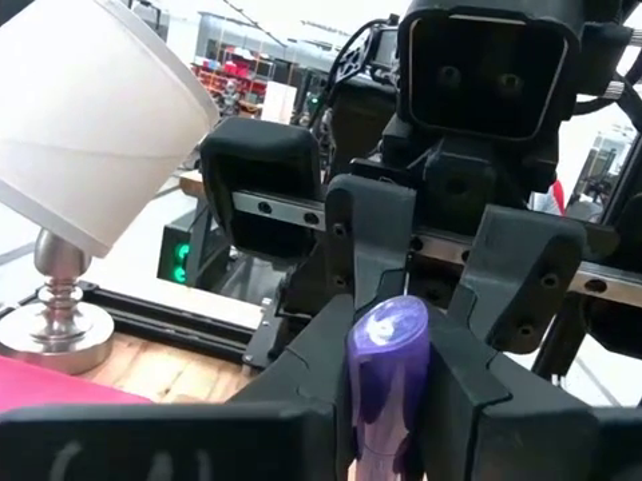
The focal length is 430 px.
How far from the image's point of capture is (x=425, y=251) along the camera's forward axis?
0.16 metres

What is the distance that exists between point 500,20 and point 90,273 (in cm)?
76.7

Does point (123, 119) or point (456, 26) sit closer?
point (456, 26)

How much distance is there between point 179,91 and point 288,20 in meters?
3.91

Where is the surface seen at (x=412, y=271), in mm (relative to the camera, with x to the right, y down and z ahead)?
(36, 12, 170)

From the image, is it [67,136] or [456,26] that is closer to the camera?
[456,26]

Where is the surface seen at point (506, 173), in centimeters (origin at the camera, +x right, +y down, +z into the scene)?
(6.3, -2.3, 14.3)

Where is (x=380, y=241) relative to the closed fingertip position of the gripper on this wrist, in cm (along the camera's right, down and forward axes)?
(0.2, -2.0, 2.6)

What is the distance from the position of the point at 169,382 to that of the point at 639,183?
2.081 feet

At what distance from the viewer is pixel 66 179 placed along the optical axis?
39.0 cm

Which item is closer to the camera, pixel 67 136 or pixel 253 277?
pixel 67 136

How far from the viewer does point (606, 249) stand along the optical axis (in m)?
0.13

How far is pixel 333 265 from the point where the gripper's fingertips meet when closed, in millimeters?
50

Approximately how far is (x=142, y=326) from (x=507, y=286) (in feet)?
2.00

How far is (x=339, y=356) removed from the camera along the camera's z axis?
0.07 m

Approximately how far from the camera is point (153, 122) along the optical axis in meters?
0.43

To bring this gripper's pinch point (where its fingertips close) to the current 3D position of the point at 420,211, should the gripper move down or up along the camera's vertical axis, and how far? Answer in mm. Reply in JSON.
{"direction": "up", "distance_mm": 30}

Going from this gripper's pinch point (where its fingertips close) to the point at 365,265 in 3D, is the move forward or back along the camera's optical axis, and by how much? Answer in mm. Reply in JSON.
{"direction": "forward", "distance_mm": 23}

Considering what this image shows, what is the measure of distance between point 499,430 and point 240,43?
4.40m

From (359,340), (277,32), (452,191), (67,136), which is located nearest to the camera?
(359,340)

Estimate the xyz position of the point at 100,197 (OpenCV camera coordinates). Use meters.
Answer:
(-0.204, -0.040, 0.413)

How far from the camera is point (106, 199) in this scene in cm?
41.7

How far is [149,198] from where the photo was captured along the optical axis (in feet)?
1.54

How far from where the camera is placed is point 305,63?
392.0 cm

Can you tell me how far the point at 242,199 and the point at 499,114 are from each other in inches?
3.92

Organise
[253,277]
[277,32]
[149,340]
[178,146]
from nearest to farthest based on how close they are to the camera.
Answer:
[178,146] → [149,340] → [253,277] → [277,32]

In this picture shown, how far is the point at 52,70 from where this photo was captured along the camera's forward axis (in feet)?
1.27
